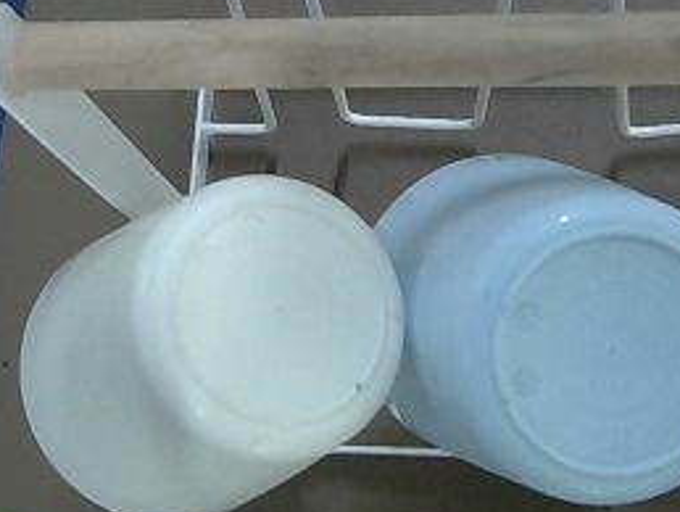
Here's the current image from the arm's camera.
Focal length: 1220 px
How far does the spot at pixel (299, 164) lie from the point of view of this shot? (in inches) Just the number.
15.9
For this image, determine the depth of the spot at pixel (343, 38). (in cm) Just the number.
22.4
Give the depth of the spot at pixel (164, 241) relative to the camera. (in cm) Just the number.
23.2
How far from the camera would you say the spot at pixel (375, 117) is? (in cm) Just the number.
39.8
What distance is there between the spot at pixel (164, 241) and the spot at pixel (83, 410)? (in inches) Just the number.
2.0
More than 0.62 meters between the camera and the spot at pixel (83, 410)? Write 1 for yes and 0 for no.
0
